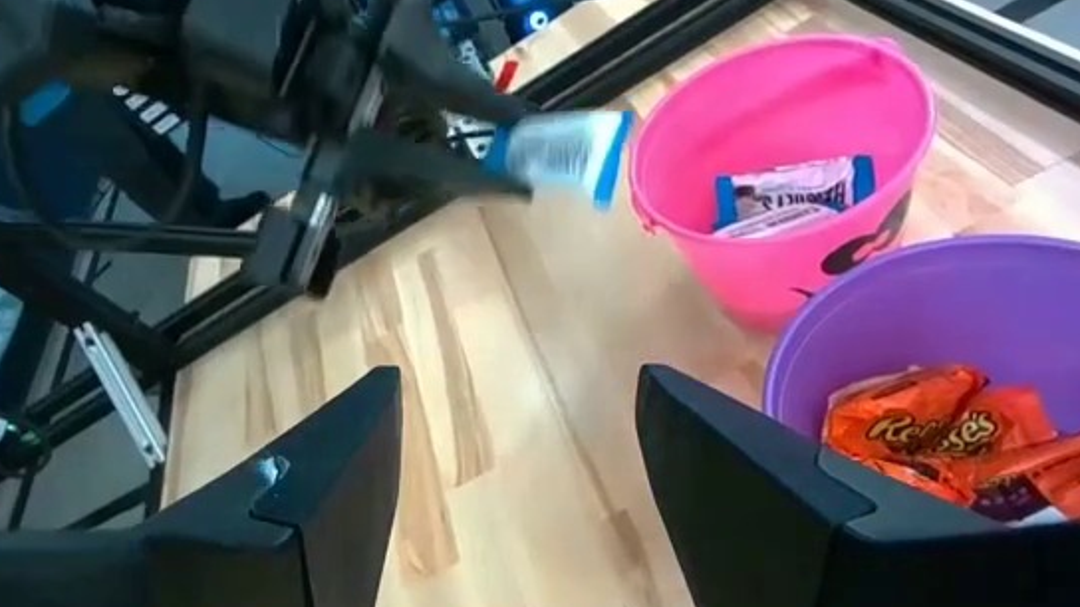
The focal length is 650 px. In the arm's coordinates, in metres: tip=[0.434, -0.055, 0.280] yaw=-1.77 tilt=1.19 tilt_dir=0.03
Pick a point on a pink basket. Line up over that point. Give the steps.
Pink basket: pixel (787, 143)
Going straight down, the gripper lands: below the image
Offset right in the image ≈ 0.094 m
Offset up in the image ≈ 0.291 m
Image right, in the arm's axes = (cos(yaw), sin(yaw)) = (cos(-1.77), sin(-1.77)) = (-0.198, -0.980)
Image up, in the arm's axes = (-sin(yaw), cos(yaw)) = (0.980, -0.198)
Move = offset right × image right + offset up × image up = 0.094 × (-0.198, -0.980) + 0.291 × (0.980, -0.198) = (0.267, -0.150) m
Goal = tip + move = (0.434, -0.055) + (0.267, -0.150) = (0.701, -0.205) m
Distance to move = √(0.267² + (-0.150)²) = 0.306 m
Lined up to begin with (within 0.02 m)? 0.306 ≥ 0.02, so no
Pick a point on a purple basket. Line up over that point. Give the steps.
Purple basket: pixel (955, 336)
Going straight down, the gripper lands: below the image
Offset right in the image ≈ 0.112 m
Offset up in the image ≈ 0.122 m
Image right, in the arm's axes = (cos(yaw), sin(yaw)) = (cos(-1.77), sin(-1.77)) = (-0.198, -0.980)
Image up, in the arm's axes = (-sin(yaw), cos(yaw)) = (0.980, -0.198)
Move = offset right × image right + offset up × image up = 0.112 × (-0.198, -0.980) + 0.122 × (0.980, -0.198) = (0.097, -0.134) m
Goal = tip + move = (0.434, -0.055) + (0.097, -0.134) = (0.531, -0.189) m
Distance to move = √(0.097² + (-0.134)²) = 0.165 m
Lined up to begin with (within 0.02 m)? 0.165 ≥ 0.02, so no
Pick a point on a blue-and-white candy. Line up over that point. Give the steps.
Blue-and-white candy: pixel (795, 197)
Going straight down, the gripper lands: below the image
Offset right in the image ≈ 0.085 m
Offset up in the image ≈ 0.257 m
Image right, in the arm's axes = (cos(yaw), sin(yaw)) = (cos(-1.77), sin(-1.77)) = (-0.198, -0.980)
Image up, in the arm's axes = (-sin(yaw), cos(yaw)) = (0.980, -0.198)
Move = offset right × image right + offset up × image up = 0.085 × (-0.198, -0.980) + 0.257 × (0.980, -0.198) = (0.235, -0.134) m
Goal = tip + move = (0.434, -0.055) + (0.235, -0.134) = (0.669, -0.189) m
Distance to move = √(0.235² + (-0.134)²) = 0.271 m
Lined up to begin with (within 0.02 m)? 0.271 ≥ 0.02, so no
